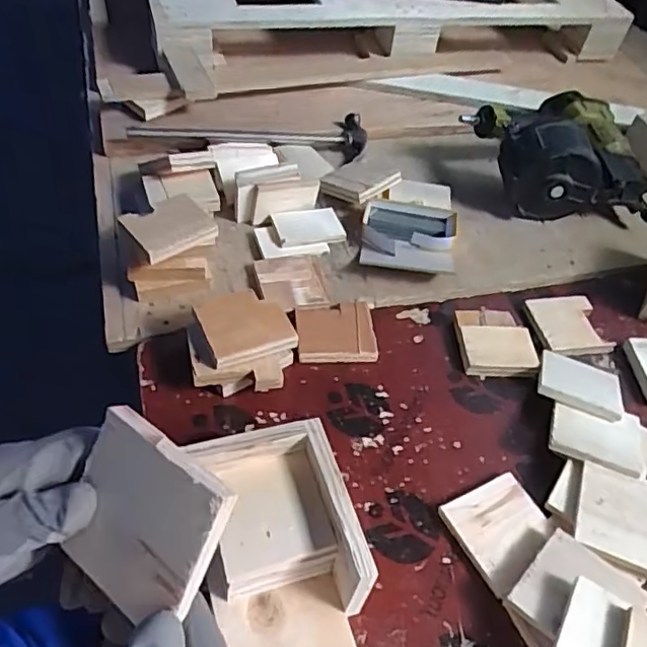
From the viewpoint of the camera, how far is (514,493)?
593 millimetres

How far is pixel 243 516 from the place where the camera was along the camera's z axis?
0.492m

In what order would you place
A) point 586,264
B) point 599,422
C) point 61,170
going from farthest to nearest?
point 61,170, point 586,264, point 599,422

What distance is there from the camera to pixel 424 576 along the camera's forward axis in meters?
0.538

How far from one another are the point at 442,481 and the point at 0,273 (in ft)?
3.391

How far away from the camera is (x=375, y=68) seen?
39.06 inches

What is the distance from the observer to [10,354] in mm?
1246

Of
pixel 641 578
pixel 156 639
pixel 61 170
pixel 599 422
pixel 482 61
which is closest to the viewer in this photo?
pixel 156 639

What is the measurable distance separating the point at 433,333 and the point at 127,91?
57.5 centimetres

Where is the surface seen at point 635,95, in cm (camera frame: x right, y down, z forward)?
(61.2, -44.7, 119.2)

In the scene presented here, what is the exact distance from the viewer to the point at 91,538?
12.79 inches

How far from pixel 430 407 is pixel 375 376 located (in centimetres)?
6.8

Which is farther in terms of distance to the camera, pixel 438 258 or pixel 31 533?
pixel 438 258

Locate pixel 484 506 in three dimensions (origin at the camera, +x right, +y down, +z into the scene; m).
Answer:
(0.153, 0.174, 0.577)

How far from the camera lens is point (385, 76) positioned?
100.7cm

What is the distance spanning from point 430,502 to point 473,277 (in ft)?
1.088

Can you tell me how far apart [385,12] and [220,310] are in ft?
2.075

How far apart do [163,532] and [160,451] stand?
0.039 m

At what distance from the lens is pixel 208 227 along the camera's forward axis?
0.680 m

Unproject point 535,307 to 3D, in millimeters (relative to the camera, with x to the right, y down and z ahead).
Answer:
(267, -20, 764)

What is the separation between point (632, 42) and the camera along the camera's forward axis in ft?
3.933

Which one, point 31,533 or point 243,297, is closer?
point 31,533

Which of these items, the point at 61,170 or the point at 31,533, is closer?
the point at 31,533
